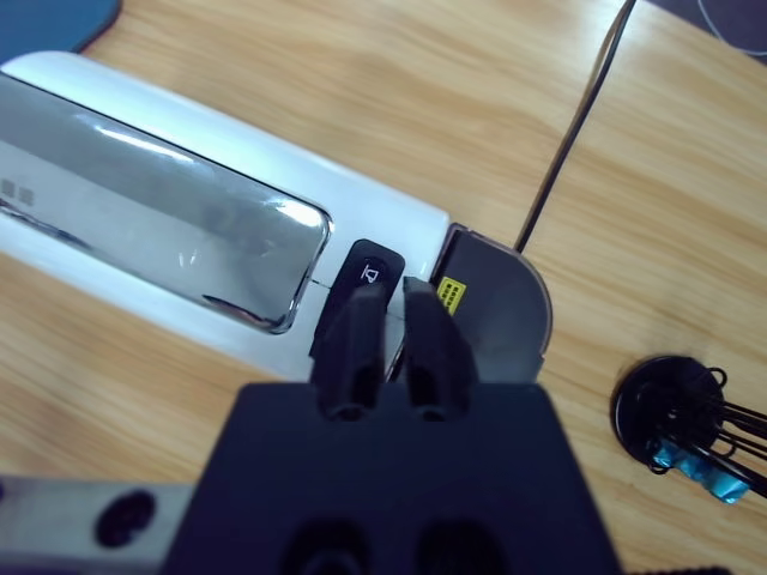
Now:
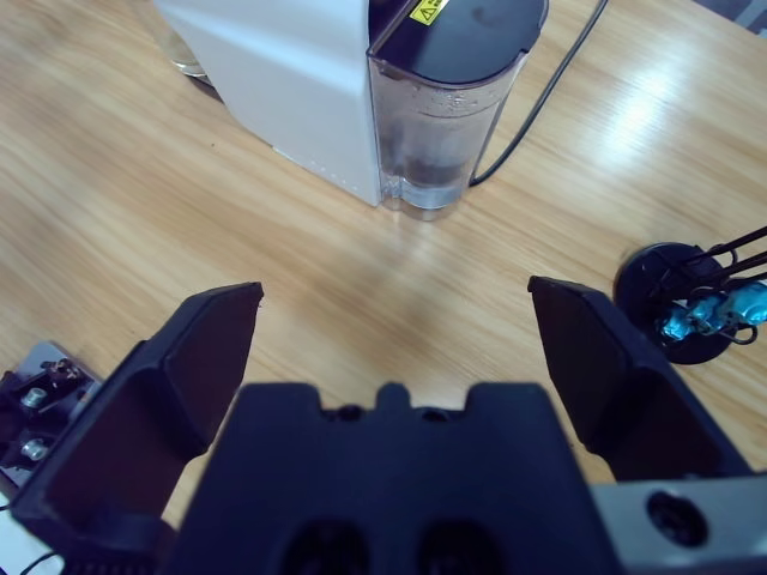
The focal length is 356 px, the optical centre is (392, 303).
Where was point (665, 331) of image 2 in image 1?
[656, 457]
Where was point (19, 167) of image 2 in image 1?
[4, 350]
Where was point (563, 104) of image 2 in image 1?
[559, 209]
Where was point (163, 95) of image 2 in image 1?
hidden
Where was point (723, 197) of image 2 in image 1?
[720, 294]
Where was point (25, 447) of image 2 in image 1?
out of view
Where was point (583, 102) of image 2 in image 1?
[580, 203]
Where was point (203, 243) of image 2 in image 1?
[217, 412]
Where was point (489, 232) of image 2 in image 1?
hidden
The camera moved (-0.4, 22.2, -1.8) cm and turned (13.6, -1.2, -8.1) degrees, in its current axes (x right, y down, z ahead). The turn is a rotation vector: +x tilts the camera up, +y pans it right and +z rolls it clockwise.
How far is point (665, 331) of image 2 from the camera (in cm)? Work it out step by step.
Match in image 1: (656, 457)
Lens distortion: small
Without the rotation = (656, 457) rotated by (-13.6, 1.2, 8.1) degrees = (678, 621)
Shift in y = 621 - 331 = 290 px
Pixels from centre = 621 - 303 = 318 px
Depth = (focal length × move down - pixels from centre × move ahead) / shift = (356 × 22.2 - 318 × (-1.8)) / 290 = (7903.2 - (-572.4)) / 290 = 8475.6 / 290 = 29.2 cm
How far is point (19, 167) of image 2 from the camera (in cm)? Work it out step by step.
Match in image 1: (4, 350)
Lens distortion: too large to triangulate
Depth ≈ 36.5 cm
